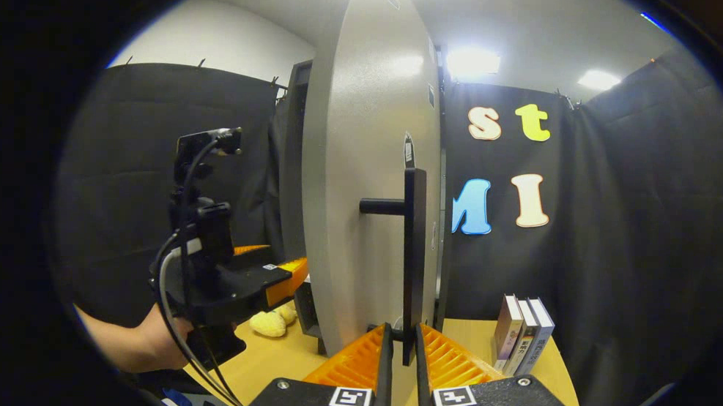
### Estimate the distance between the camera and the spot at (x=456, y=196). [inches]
Roughly 39.2 inches.

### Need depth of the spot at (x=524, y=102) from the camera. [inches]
38.8 inches or so.

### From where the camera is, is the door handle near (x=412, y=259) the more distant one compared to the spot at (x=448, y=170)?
no

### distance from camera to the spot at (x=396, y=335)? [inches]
About 4.8 inches from the camera.

